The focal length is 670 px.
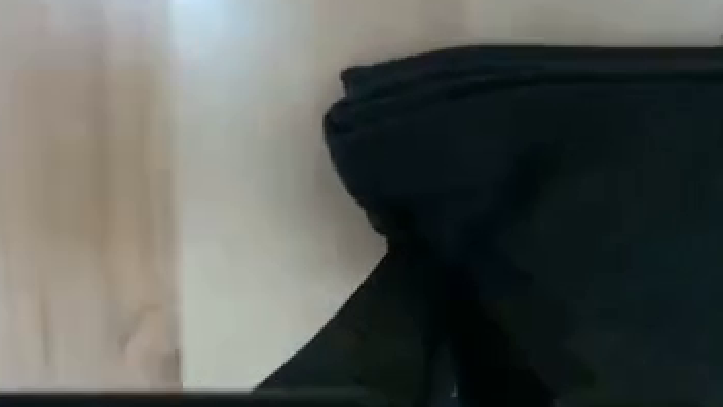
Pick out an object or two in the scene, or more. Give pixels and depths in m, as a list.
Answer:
- napkin (709, 247): 0.110 m

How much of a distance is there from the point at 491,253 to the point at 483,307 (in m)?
0.029

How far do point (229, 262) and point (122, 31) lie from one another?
0.134ft

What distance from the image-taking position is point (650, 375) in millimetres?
63

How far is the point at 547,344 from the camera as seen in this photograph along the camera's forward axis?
0.069 metres

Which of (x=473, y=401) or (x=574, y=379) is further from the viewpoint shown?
(x=473, y=401)

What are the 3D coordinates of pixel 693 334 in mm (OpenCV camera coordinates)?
(57, 22, 114)

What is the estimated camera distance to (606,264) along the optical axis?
0.364 feet

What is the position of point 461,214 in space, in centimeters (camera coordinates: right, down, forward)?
(1.6, 0.2, 10.7)

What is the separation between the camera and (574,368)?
0.064 metres

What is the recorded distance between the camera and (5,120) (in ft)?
0.343

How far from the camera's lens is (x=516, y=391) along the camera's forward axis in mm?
69

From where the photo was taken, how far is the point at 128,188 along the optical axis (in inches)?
4.30

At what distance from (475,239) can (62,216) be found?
6.8 centimetres

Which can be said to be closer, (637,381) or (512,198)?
(637,381)

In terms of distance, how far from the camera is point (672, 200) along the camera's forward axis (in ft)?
0.352
